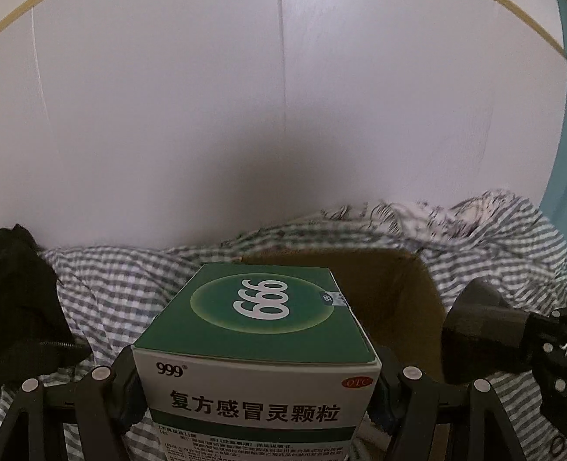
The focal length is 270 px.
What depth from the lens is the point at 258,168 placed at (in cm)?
42.2

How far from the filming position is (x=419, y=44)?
1.014 ft

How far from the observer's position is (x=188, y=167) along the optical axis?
0.408m

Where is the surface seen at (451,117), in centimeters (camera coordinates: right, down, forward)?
(30.7, -20.6, 38.3)

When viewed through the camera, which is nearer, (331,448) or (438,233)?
(331,448)

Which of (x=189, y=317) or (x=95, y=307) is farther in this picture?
(x=95, y=307)

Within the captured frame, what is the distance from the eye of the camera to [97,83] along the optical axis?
298 mm

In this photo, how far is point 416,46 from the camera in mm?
312

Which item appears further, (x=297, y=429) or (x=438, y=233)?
(x=438, y=233)

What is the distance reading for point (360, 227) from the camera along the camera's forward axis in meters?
0.445

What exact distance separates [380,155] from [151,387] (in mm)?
449

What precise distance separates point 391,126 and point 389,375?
0.414 meters

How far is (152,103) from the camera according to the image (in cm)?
33.9

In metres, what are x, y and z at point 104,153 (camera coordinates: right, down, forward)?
(-0.299, -0.137, 0.369)

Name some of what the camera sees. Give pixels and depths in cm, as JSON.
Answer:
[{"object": "green medicine box", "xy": [261, 352], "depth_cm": 7.2}]

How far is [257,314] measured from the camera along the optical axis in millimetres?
98

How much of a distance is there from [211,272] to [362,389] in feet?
0.323

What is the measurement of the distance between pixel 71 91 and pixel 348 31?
0.443 metres
